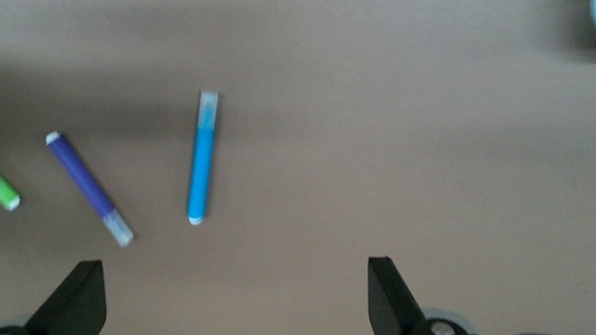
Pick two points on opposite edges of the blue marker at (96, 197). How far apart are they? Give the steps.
True span ≈ 13.4 cm
Edge pixels: (50, 133), (129, 242)
Span in pixels = √((129 − 50)² + (242 − 133)²) = 135 px
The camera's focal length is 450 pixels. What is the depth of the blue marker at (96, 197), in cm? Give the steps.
Depth = focal length × true span ÷ span in pixels = 450 × 13.4 ÷ 135 = 44.7 cm
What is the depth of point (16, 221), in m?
0.467
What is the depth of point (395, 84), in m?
0.400
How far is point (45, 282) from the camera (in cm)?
48.5
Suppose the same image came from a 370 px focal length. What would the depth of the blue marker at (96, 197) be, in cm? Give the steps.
Depth = focal length × true span ÷ span in pixels = 370 × 13.4 ÷ 135 = 36.7 cm
